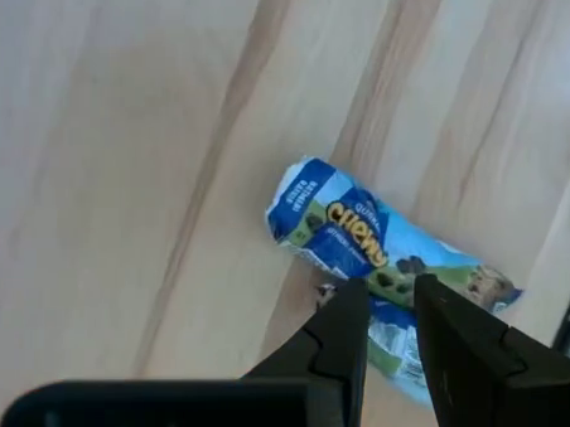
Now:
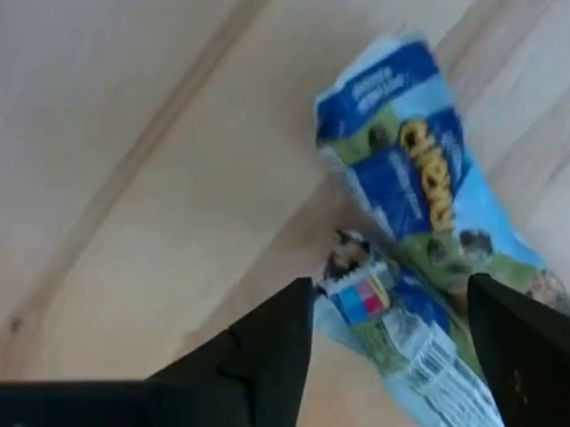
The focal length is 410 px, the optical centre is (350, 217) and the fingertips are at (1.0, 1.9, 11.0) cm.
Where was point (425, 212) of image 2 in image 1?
[365, 258]
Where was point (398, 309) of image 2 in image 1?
[375, 323]
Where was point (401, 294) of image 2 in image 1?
[374, 313]
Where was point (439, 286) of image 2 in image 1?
[398, 303]
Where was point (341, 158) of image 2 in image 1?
[295, 244]
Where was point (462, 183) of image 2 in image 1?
[386, 229]
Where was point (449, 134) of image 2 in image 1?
[359, 204]
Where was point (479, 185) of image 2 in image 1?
[403, 224]
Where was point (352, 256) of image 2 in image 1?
[329, 299]
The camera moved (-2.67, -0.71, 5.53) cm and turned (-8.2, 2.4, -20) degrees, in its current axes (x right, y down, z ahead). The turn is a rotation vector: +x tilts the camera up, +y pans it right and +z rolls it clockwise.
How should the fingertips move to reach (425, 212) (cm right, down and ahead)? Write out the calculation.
Same point in image 1: (365, 258)
Lens distortion: small
Without the rotation = (365, 258) rotated by (8.2, -2.4, 20) degrees = (343, 200)
Shift in x = 343 − 425 = -82 px
Pixels from centre = 343 − 350 = -7 px
Depth = (focal length × move right − pixels from centre × move ahead) / shift = (410 × (-2.67) − (-7) × 5.53) / (-82) = (-1094.7 − (-38.71)) / (-82) = -1055.99 / (-82) = 12.9 cm
Right of the camera = (x − centre x) × depth / focal length = (425 − 350) × 12.9 / 410 = 2.4 cm
Down from the camera = (y − centre y) × depth / focal length = (212 − 217) × 12.9 / 410 = -0.2 cm
From the fingertips = (right, down, depth) − fingertips = (2.4, -0.2, 12.9) − (1.0, 1.9, 11.0) = (1.4, -2.1, 1.9) cm
Is that point where the fingertips would close? no
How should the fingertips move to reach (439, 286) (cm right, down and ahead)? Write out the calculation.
Same point in image 1: (398, 303)
Lens distortion: small
Without the rotation = (398, 303) rotated by (8.2, -2.4, 20) degrees = (359, 252)
Shift in x = 359 − 439 = -80 px
Pixels from centre = 359 − 350 = 9 px
Depth = (focal length × move right − pixels from centre × move ahead) / shift = (410 × (-2.67) − 9 × 5.53) / (-80) = (-1094.7 − 49.77) / (-80) = -1144.47 / (-80) = 14.3 cm
Right of the camera = (x − centre x) × depth / focal length = (439 − 350) × 14.3 / 410 = 3.1 cm
Down from the camera = (y − centre y) × depth / focal length = (286 − 217) × 14.3 / 410 = 2.4 cm
From the fingertips = (right, down, depth) − fingertips = (3.1, 2.4, 14.3) − (1.0, 1.9, 11.0) = (2.1, 0.5, 3.3) cm
Is that point where the fingertips would close? no
